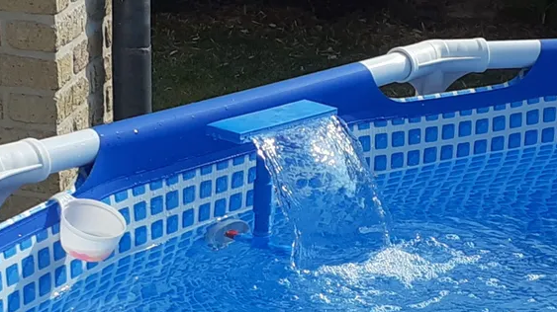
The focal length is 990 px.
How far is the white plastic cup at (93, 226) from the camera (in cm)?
229.7
